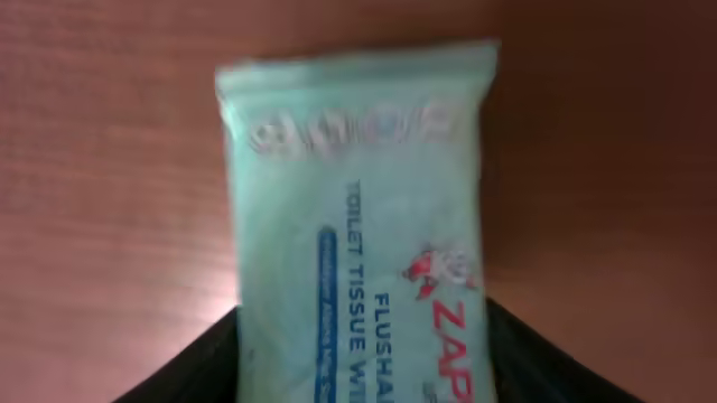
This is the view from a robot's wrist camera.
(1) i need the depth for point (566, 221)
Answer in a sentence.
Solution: Point (566, 221) sits 13.5 centimeters from the camera.
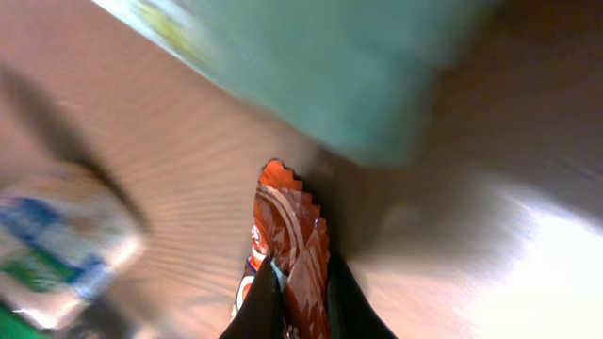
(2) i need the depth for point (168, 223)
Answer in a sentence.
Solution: Point (168, 223) sits 15.3 centimeters from the camera.
